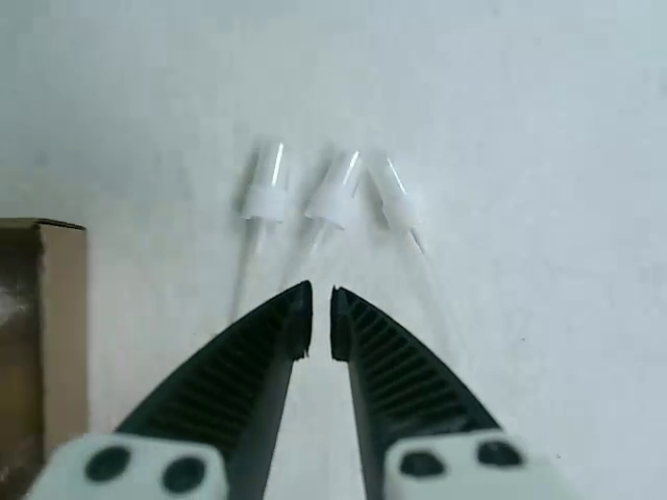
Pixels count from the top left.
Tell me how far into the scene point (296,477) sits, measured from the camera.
259 millimeters
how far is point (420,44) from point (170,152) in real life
167 millimeters
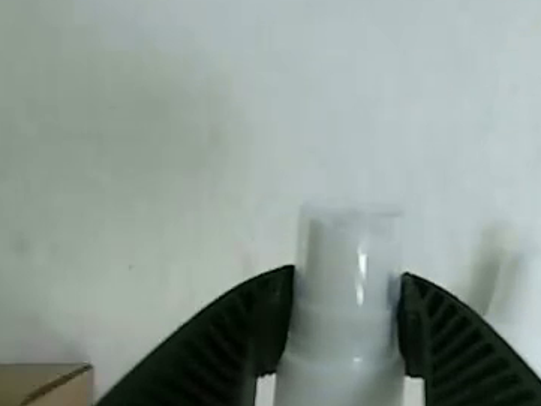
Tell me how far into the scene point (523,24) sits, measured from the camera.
213 millimeters
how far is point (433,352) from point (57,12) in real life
171 millimeters
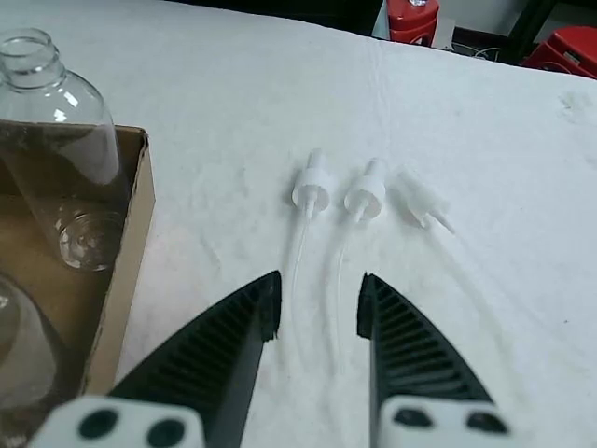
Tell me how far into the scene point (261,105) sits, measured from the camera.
318 millimeters
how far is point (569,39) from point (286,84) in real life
1344 millimeters
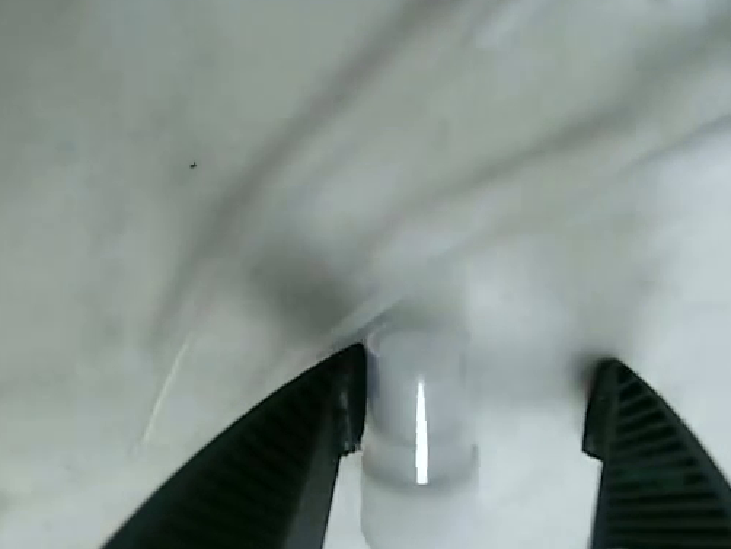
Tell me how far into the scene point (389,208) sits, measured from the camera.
119 millimeters
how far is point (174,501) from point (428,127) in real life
71 millimeters
